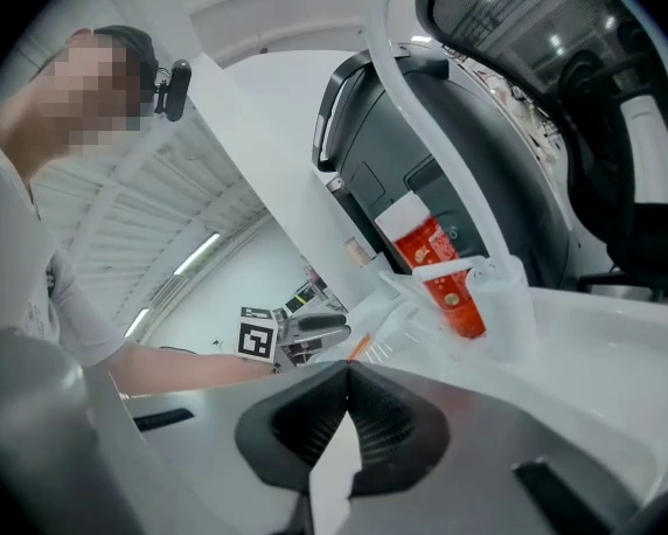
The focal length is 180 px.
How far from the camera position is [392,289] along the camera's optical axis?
0.458 meters

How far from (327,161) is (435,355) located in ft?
2.367

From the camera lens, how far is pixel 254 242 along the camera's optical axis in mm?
3891

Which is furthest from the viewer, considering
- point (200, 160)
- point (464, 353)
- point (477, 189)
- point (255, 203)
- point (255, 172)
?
point (255, 203)

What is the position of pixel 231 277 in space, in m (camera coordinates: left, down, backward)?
(2.376, 0.207, -3.829)

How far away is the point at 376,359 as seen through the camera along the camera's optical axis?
1.052 ft

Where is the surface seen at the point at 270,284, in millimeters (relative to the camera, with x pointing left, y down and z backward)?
(1451, 375, -3913)

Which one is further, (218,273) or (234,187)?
(218,273)

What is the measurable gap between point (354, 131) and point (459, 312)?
513 mm

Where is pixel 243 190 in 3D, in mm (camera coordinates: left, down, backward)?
(1554, -1318, -2774)

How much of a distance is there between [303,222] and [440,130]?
2.038 ft

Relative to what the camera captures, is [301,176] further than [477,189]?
Yes

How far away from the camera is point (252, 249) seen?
3.888 m

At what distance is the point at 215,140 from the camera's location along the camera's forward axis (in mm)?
1654

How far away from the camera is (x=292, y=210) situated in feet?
2.195

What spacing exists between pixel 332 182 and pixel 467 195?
3.308 feet

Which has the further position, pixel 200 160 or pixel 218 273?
pixel 218 273

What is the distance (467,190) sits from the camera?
0.319 ft

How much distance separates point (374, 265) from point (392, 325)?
15.9 centimetres

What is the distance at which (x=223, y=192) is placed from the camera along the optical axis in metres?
2.638

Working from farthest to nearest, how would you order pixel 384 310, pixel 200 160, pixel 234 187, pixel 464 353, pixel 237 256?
1. pixel 237 256
2. pixel 234 187
3. pixel 200 160
4. pixel 384 310
5. pixel 464 353

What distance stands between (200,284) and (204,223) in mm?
1770

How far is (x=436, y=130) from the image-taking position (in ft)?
0.294
